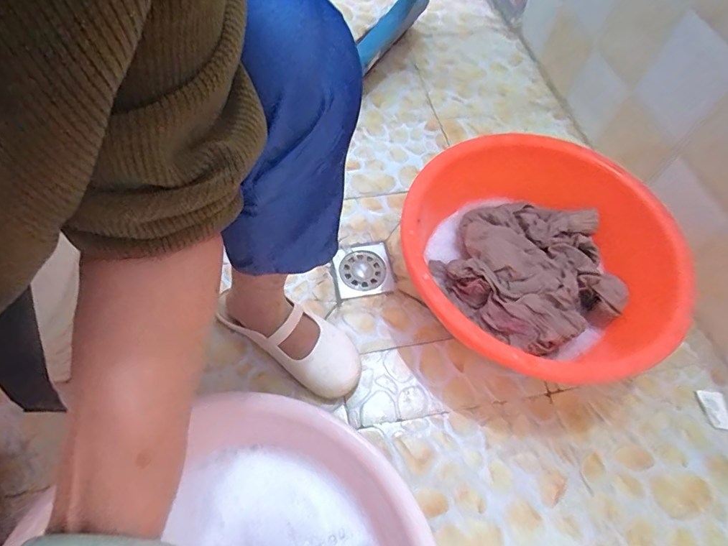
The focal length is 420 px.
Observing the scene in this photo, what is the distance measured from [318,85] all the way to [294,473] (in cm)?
42.3

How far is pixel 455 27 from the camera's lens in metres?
1.106

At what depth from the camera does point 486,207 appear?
752 millimetres

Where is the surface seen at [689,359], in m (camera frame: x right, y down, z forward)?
(0.512, 0.136, 0.669)

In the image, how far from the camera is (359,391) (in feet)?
2.039

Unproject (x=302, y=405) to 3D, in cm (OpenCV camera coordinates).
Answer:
(-6.5, 14.1, 45.0)

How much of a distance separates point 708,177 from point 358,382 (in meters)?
0.650

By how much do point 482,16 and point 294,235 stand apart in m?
1.052

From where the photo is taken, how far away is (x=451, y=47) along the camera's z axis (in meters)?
1.067

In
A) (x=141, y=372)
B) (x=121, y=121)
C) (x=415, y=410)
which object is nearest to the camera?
(x=121, y=121)

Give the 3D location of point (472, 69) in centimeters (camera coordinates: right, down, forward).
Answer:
(26.0, -48.8, 101.7)

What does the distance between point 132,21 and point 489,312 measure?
1.867 feet

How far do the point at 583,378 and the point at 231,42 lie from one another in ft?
1.614

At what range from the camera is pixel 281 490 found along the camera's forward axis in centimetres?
49.1

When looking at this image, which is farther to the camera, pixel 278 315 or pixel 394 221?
pixel 394 221

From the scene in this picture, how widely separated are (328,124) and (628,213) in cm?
59.5

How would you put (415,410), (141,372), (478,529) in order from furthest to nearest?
1. (415,410)
2. (478,529)
3. (141,372)

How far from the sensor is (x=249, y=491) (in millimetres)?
490

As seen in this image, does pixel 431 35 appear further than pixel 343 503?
Yes

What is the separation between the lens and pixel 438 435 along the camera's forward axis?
0.594 m

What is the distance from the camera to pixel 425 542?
0.391 metres

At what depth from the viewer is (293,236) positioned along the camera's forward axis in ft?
1.387

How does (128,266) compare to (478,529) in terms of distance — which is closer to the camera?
(128,266)
